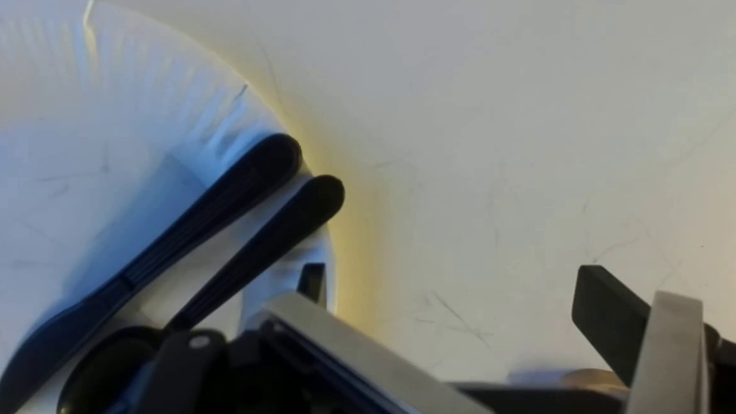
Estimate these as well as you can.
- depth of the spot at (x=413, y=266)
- 208 mm.
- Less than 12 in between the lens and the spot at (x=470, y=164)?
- Yes
